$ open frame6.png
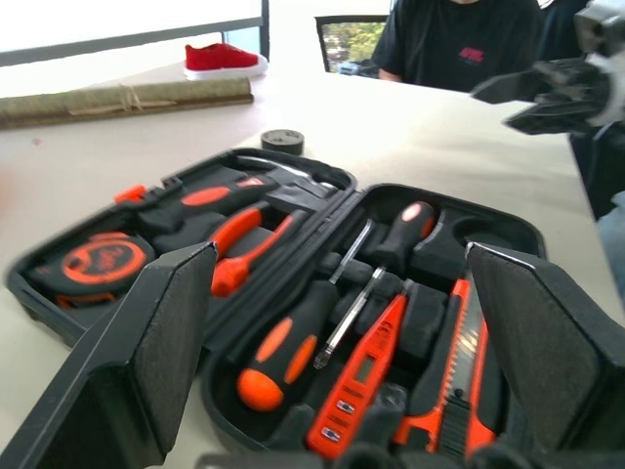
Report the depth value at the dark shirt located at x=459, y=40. ~38.6 inches
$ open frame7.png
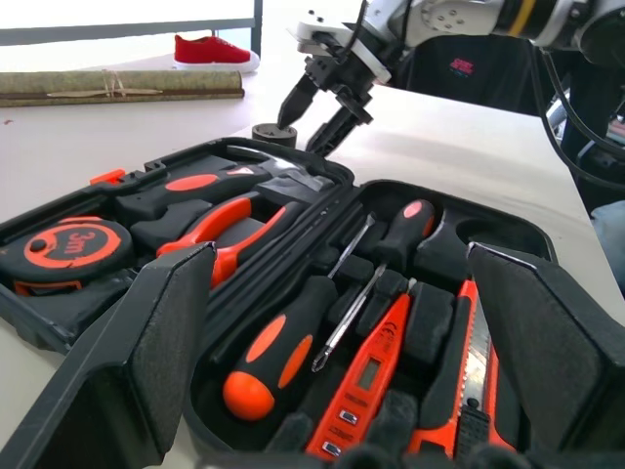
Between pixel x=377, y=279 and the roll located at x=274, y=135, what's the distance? ~9.9 inches
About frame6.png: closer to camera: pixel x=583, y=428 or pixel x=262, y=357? pixel x=583, y=428
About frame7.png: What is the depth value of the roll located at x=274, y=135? ~16.4 inches
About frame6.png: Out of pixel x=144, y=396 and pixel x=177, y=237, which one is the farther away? pixel x=177, y=237
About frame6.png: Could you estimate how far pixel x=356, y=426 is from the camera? ~6.5 inches
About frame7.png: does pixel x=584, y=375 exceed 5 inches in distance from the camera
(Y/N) N
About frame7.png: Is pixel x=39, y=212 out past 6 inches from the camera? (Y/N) Y
